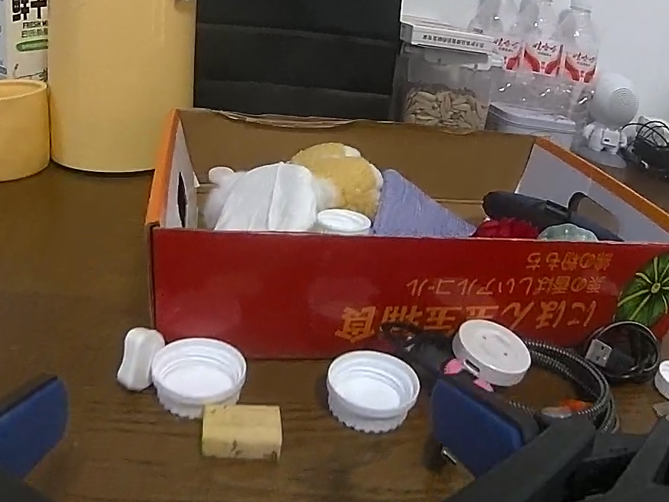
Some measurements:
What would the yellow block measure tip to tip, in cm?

Roughly 3.1 cm

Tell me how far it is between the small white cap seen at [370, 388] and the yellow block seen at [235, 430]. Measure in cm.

Roughly 6.3 cm

